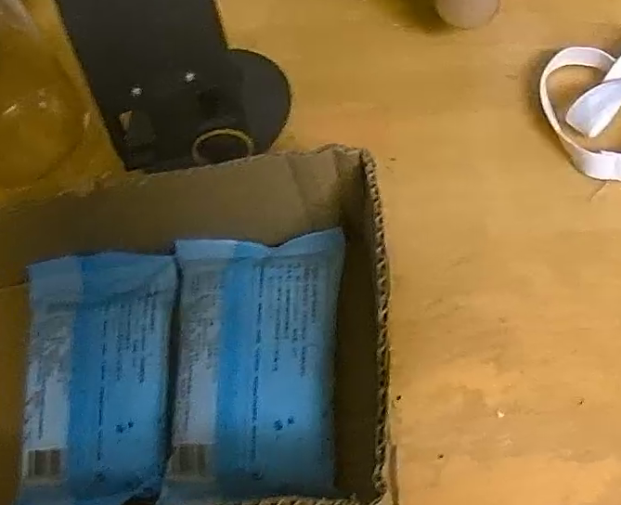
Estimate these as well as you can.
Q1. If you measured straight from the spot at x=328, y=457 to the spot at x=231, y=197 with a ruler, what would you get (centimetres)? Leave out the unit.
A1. 11.2

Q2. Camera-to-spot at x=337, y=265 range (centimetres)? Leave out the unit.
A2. 29.5

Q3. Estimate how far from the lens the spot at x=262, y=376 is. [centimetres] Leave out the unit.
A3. 27.0

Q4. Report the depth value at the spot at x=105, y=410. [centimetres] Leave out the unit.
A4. 28.6

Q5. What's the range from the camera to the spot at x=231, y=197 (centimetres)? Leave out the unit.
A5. 28.3

